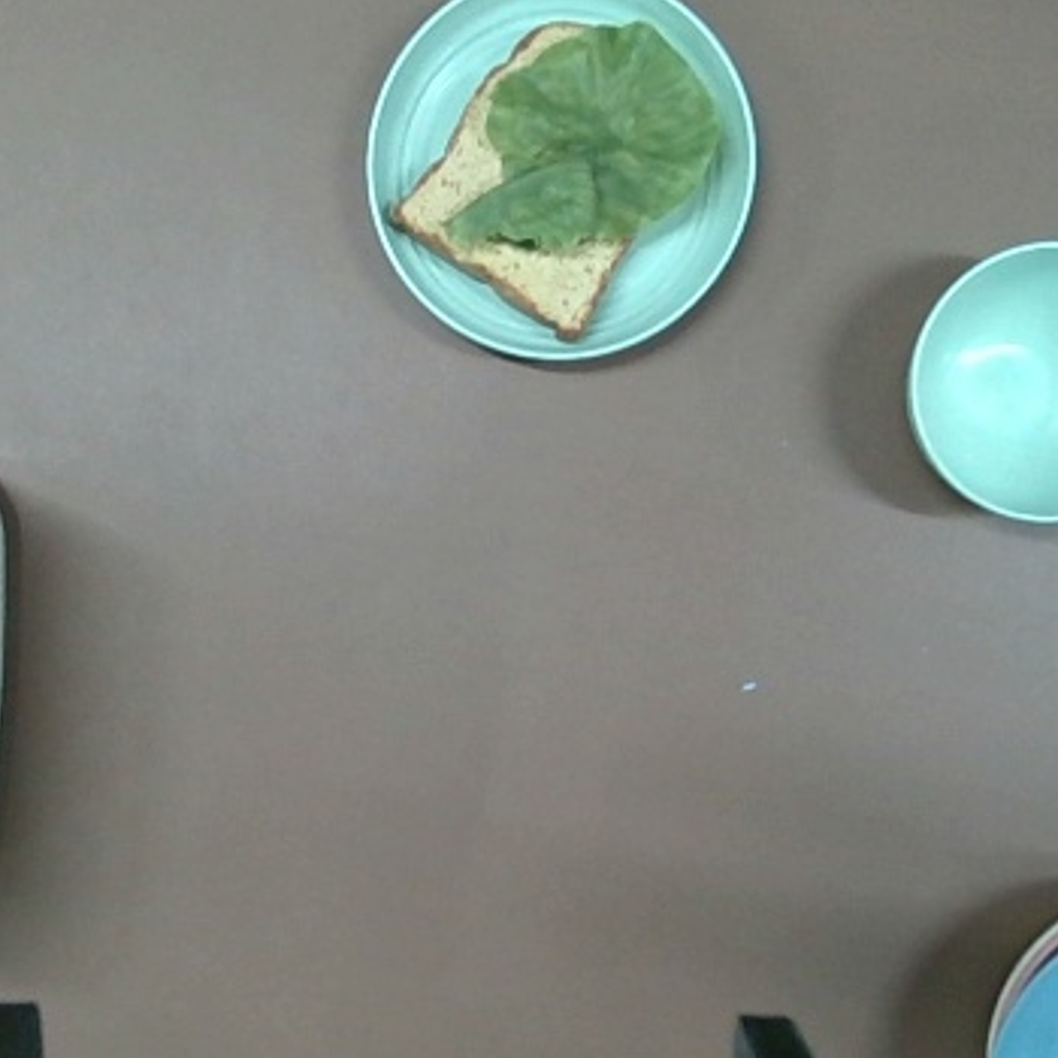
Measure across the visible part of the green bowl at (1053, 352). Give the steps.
True span ≈ 13.6 cm
Edge pixels: (1051, 243), (1051, 521)
Apparent span = 521 - 243 = 278 px
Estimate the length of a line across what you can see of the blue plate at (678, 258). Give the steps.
True span ≈ 19.9 cm
Edge pixels: (367, 161), (754, 161)
Apparent span = 754 - 367 = 387 px
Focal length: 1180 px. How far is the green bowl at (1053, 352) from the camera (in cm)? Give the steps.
Depth = focal length · true span / apparent span = 1180 · 13.6 / 278 = 57.7 cm
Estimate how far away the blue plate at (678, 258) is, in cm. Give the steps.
Depth = focal length · true span / apparent span = 1180 · 19.9 / 387 = 60.7 cm
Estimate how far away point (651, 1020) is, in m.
0.652
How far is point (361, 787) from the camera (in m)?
0.651
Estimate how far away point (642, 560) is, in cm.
63.4
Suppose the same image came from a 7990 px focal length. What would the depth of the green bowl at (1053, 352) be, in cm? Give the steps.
Depth = focal length · true span / apparent span = 7990 · 13.6 / 278 = 390.9 cm
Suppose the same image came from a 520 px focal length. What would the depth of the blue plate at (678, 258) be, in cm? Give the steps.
Depth = focal length · true span / apparent span = 520 · 19.9 / 387 = 26.7 cm
